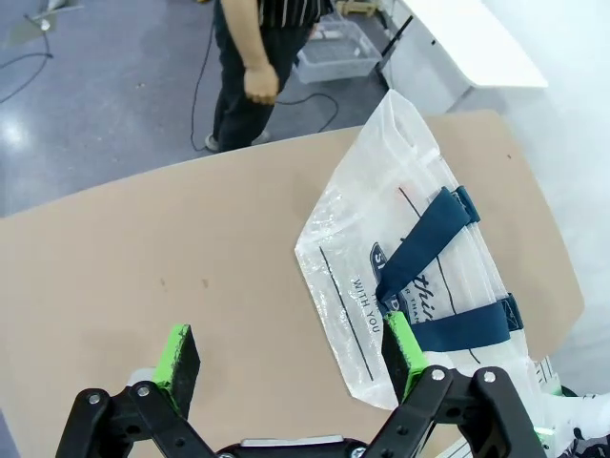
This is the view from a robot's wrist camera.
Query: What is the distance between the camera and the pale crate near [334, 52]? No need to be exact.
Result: 1963mm
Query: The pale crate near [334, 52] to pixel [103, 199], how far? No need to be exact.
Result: 1922mm
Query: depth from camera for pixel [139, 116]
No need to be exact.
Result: 1480mm
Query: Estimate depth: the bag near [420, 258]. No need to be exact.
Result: 347mm
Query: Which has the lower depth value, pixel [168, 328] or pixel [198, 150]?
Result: pixel [168, 328]
